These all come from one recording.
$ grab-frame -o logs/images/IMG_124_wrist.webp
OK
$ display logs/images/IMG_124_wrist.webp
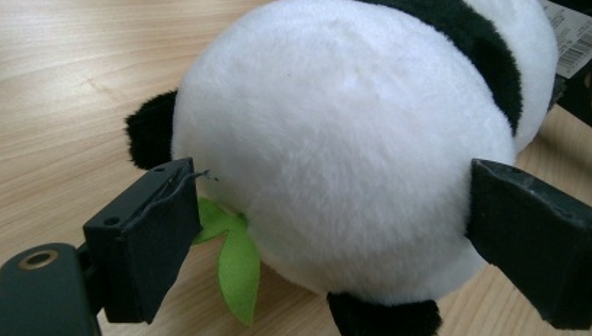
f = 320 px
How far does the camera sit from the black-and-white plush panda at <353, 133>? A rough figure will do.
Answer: ~0.10 m
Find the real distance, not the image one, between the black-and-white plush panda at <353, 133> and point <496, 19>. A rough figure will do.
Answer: ~0.10 m
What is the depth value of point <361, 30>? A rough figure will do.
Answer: ~0.11 m
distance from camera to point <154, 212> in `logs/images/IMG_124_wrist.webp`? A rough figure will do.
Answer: ~0.07 m
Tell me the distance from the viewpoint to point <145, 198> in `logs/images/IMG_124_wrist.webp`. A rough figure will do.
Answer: ~0.07 m
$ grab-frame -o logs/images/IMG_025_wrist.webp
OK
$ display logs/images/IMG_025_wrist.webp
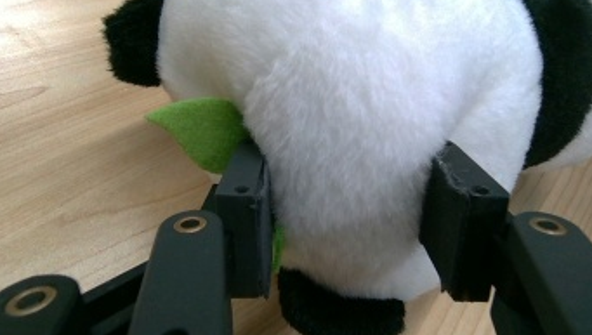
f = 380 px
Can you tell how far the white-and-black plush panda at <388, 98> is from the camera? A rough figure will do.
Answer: ~0.09 m
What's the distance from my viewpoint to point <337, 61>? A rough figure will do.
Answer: ~0.09 m
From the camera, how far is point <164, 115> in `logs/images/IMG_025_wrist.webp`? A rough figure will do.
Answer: ~0.10 m
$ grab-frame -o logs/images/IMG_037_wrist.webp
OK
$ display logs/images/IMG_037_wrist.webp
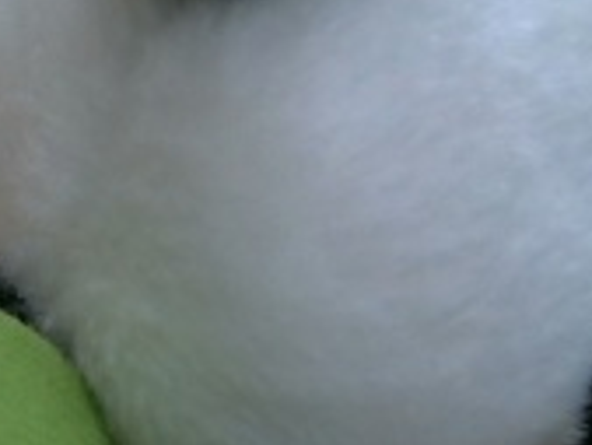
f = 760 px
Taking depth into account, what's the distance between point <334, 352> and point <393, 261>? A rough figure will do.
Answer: ~0.01 m
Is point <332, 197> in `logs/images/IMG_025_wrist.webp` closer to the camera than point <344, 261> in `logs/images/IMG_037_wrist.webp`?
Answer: no
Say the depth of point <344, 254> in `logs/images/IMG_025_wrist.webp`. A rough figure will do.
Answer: ~0.11 m
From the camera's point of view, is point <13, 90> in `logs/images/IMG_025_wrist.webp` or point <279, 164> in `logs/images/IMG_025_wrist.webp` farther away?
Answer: point <13, 90> in `logs/images/IMG_025_wrist.webp`
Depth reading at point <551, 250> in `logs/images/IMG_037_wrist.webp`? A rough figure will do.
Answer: ~0.07 m
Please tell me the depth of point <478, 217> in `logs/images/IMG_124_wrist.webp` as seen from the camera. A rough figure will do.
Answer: ~0.09 m
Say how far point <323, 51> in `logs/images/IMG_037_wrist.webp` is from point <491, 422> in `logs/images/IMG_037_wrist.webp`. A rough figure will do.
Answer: ~0.03 m
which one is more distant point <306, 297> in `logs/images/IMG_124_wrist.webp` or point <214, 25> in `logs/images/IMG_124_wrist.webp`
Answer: point <214, 25> in `logs/images/IMG_124_wrist.webp`
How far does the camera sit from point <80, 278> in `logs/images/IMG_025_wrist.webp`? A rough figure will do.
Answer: ~0.12 m
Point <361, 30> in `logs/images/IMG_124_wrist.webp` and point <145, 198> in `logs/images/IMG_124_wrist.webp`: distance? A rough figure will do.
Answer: ~0.09 m
